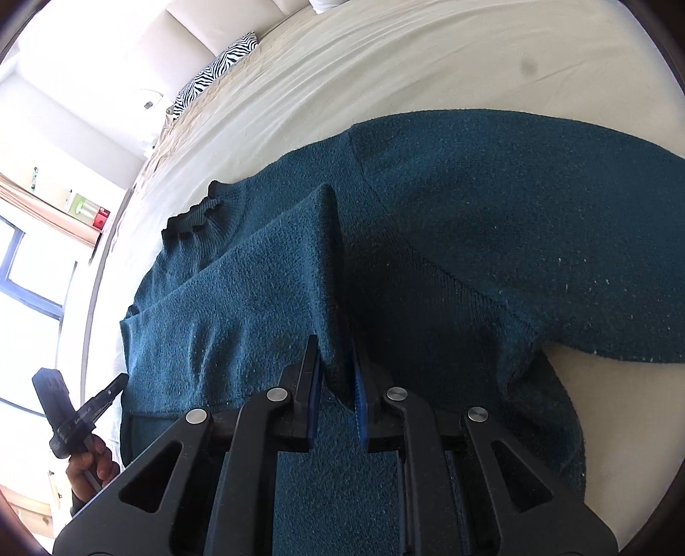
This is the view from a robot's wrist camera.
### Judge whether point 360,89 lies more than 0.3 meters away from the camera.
no

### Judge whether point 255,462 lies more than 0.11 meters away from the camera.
no

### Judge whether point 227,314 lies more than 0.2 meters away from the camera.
no

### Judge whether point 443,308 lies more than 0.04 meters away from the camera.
yes

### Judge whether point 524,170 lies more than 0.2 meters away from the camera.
no

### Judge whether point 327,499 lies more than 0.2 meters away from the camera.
no

